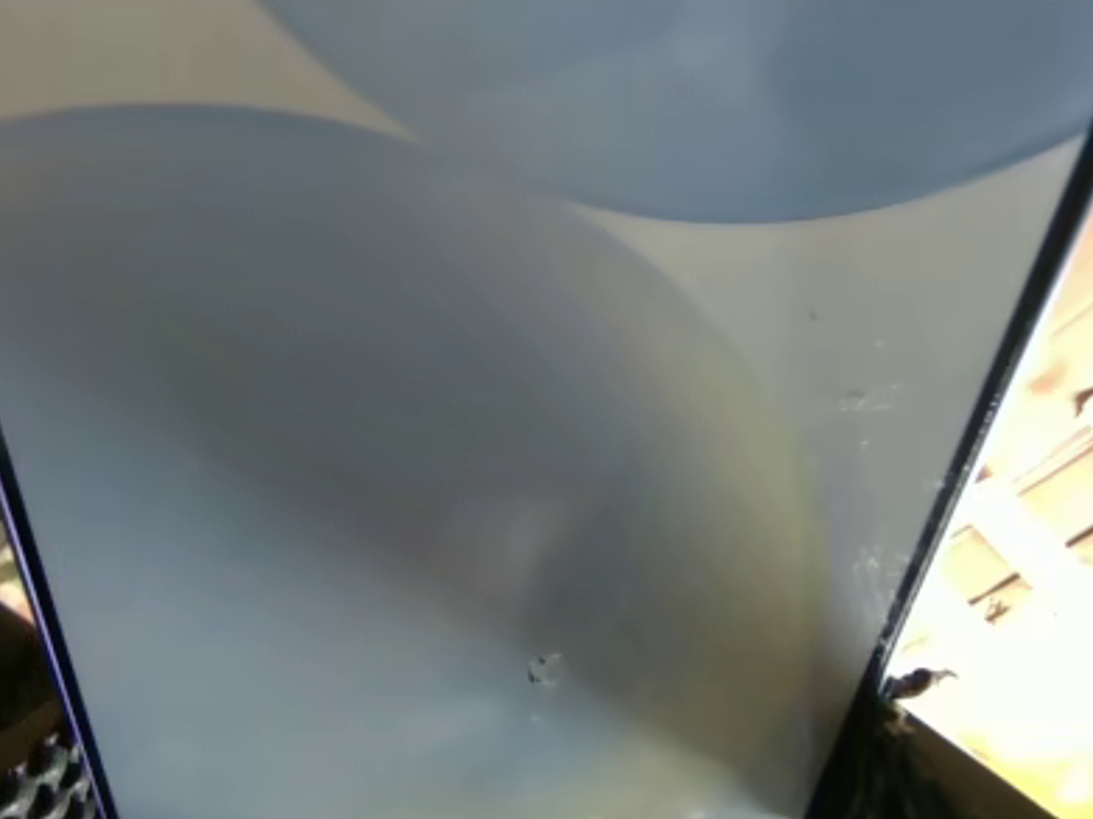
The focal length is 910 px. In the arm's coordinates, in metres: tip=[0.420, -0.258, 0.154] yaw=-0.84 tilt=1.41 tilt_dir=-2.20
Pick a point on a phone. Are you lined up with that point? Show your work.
Phone: pixel (457, 479)
Spot straight below the gripper: (420, 744)
Error right in the image ≈ 0.028 m
Error up in the image ≈ 0.018 m
Image right, in the arm's axes = (cos(yaw), sin(yaw)) = (cos(-0.84), sin(-0.84)) = (0.667, -0.745)
Image up, in the arm's axes = (-sin(yaw), cos(yaw)) = (0.745, 0.667)
Move = error right × image right + error up × image up = 0.028 × (0.667, -0.745) + 0.018 × (0.745, 0.667) = (0.032, -0.009) m
Goal = tip + move = (0.420, -0.258) + (0.032, -0.009) = (0.452, -0.267) m
Length of the move = √(0.032² + (-0.009)²) = 0.033 m
Lined up (within 0.02 m)? 0.033 ≥ 0.02, so no
